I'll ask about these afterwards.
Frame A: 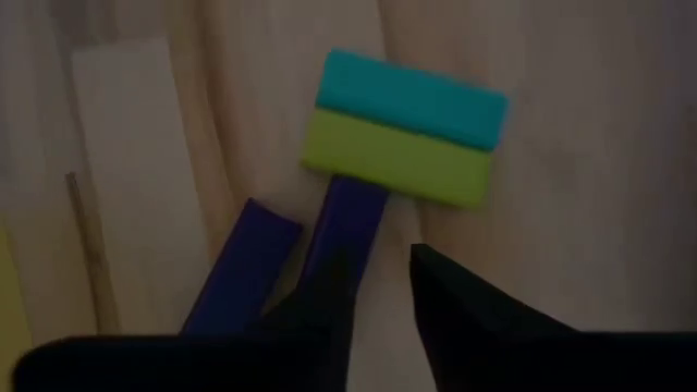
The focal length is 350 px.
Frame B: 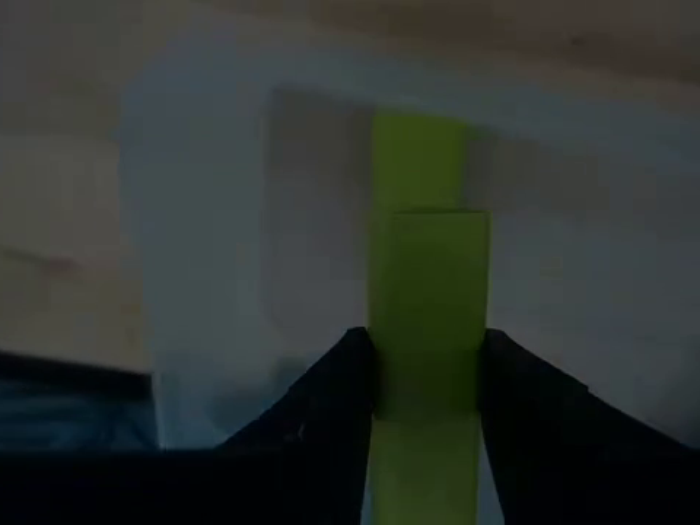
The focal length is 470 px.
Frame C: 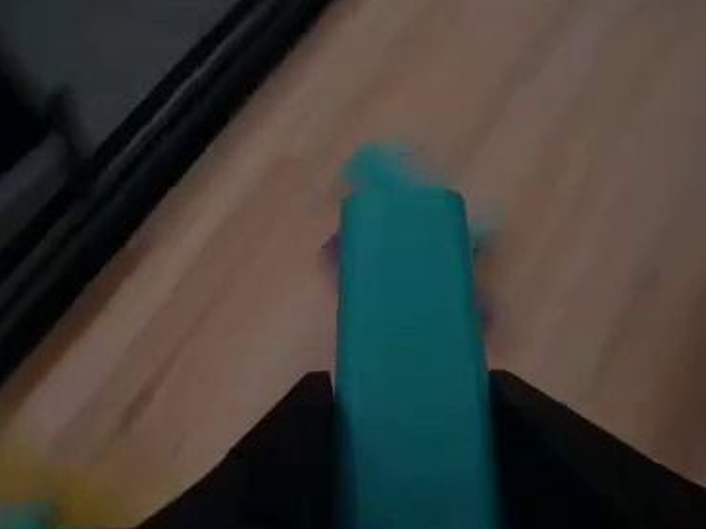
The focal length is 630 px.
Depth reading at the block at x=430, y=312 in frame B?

From the look of it, the block at x=430, y=312 in frame B is 3.5 inches from the camera.

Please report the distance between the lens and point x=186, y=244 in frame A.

The distance from the camera to point x=186, y=244 in frame A is 6.0 inches.

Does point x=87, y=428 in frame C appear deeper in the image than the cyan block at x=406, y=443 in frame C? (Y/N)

Y

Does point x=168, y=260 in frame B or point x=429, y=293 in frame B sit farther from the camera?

Ranking point x=168, y=260 in frame B and point x=429, y=293 in frame B by depth, the farther comes out as point x=168, y=260 in frame B.

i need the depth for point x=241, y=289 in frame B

The picture puts point x=241, y=289 in frame B at a depth of 7.1 inches.

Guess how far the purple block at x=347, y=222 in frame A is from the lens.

The purple block at x=347, y=222 in frame A is at a depth of 5.5 inches.

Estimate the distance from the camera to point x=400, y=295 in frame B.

The estimated depth of point x=400, y=295 in frame B from the camera is 3.5 inches.

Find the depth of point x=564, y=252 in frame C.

In camera coordinates, point x=564, y=252 in frame C has a depth of 10.3 inches.

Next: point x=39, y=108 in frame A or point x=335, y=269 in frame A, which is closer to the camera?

When point x=39, y=108 in frame A and point x=335, y=269 in frame A are compared by distance to the camera, the closer is point x=335, y=269 in frame A.

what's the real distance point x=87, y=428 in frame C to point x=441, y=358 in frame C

A straight line from point x=87, y=428 in frame C to point x=441, y=358 in frame C would be 8.4 inches long.

